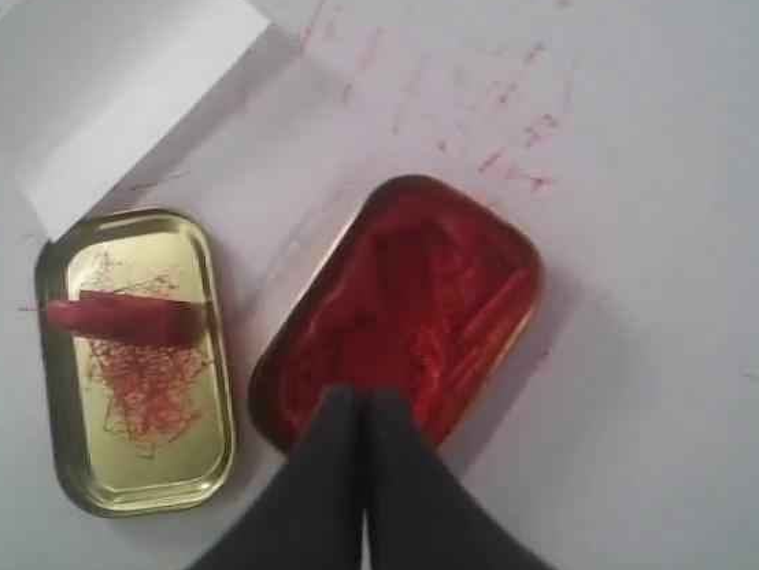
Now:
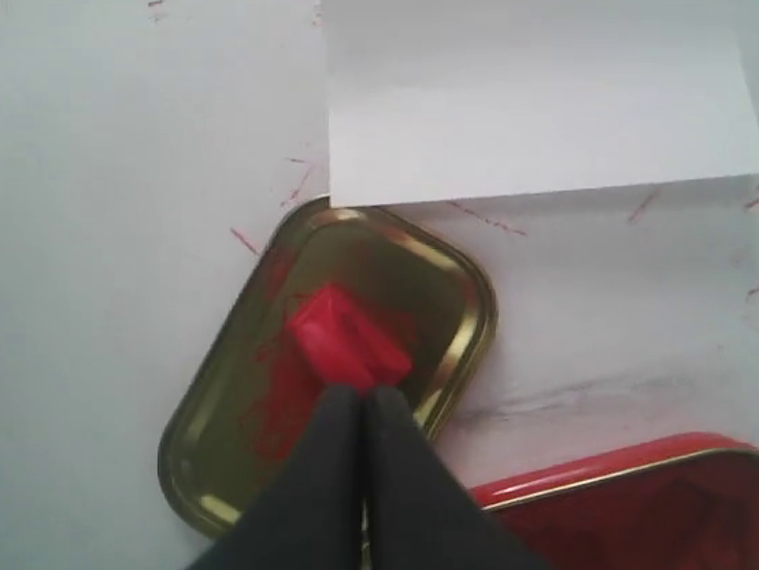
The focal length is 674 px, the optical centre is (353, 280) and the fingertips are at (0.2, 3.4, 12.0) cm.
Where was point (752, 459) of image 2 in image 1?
[400, 184]
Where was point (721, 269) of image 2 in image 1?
[316, 98]
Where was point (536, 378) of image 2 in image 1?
[264, 251]
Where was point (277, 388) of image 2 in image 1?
[112, 387]
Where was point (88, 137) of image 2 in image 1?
out of view
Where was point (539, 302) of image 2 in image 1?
[228, 203]
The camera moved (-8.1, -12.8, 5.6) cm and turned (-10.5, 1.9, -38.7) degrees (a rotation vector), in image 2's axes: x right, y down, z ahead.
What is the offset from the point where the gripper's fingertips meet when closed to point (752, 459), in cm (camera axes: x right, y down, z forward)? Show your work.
Match in image 1: (400, 184)
Lens distortion: small
Without the rotation = (400, 184) rotated by (10.5, -1.9, 38.7) degrees = (473, 109)
Disparity in y = 109 - 459 = -350 px
Pixels from centre = 109 - 280 = -171 px
Depth = (focal length * move down - pixels from centre * move ahead) / disparity = (674 * (-12.8) - (-171) * 5.6) / (-350) = (-8627.2 - (-957.6)) / (-350) = -7669.6 / (-350) = 21.9 cm
Right of the camera ~ 12.8 cm
Down from the camera ~ 5.8 cm
Offset = (right, down, depth) - fingertips = (12.8, 5.8, 21.9) - (0.2, 3.4, 12.0) = (12.6, 2.4, 9.9) cm
Would the fingertips close on that exact spot? no
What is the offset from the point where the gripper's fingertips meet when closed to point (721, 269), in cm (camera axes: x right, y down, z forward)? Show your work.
Match in image 1: (316, 98)
Lens distortion: small
Without the rotation = (316, 98) rotated by (10.5, -1.9, 38.7) degrees = (464, -22)
Disparity in y = -22 - 269 = -291 px
Pixels from centre = -22 - 280 = -302 px
Depth = (focal length * move down - pixels from centre * move ahead) / disparity = (674 * (-12.8) - (-302) * 5.6) / (-291) = (-8627.2 - (-1691.2)) / (-291) = -6936 / (-291) = 23.8 cm
Right of the camera ~ 12.8 cm
Down from the camera ~ -0.4 cm
Offset = (right, down, depth) - fingertips = (12.8, -0.4, 23.8) - (0.2, 3.4, 12.0) = (12.6, -3.8, 11.8) cm
Would the fingertips close on that exact spot? no
